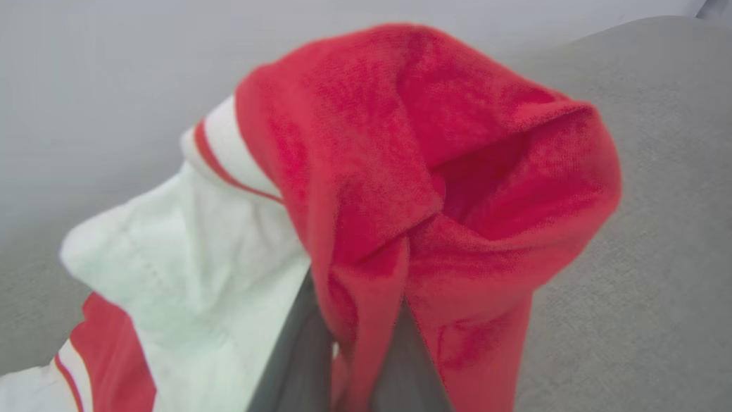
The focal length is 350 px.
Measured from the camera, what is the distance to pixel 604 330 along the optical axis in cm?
20.7

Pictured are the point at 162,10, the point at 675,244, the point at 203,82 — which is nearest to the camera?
the point at 675,244

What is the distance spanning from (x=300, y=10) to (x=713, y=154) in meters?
0.445

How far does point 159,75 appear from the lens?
1.286ft

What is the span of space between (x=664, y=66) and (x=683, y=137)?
0.485 feet

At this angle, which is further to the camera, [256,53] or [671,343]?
[256,53]

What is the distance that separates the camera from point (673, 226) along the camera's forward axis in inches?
9.93

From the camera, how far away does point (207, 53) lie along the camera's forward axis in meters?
0.396

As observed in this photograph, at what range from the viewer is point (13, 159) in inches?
15.31

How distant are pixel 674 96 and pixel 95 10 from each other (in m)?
0.601

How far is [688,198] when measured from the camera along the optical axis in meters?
0.268

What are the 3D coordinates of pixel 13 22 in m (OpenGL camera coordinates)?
(-0.332, 0.174, -0.304)

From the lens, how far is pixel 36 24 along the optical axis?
0.313 metres

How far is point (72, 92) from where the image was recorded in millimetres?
367

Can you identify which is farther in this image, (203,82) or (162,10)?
(203,82)

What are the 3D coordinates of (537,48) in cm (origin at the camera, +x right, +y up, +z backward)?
(30.4, 28.0, -60.8)

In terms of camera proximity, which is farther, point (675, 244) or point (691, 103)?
point (691, 103)

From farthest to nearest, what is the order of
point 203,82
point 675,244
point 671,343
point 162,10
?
1. point 203,82
2. point 162,10
3. point 675,244
4. point 671,343

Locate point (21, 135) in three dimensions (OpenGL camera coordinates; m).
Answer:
(-0.394, 0.081, -0.375)

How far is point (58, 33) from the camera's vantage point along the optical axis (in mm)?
326

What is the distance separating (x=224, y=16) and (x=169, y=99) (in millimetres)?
121

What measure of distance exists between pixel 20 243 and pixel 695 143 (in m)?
0.611

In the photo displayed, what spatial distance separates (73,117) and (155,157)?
0.099 metres
